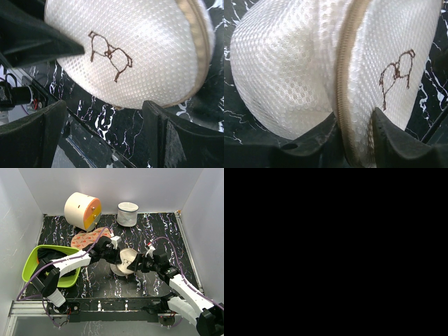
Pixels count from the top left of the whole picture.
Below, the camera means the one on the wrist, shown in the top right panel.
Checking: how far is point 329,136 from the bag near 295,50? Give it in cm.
6.4
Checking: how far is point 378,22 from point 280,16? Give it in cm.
6.2
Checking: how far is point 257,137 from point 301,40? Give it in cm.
14.2
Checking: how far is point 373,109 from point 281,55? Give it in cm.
6.7
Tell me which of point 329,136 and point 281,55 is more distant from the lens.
point 281,55
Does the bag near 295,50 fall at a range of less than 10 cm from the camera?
No
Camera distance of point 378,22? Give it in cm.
11.3
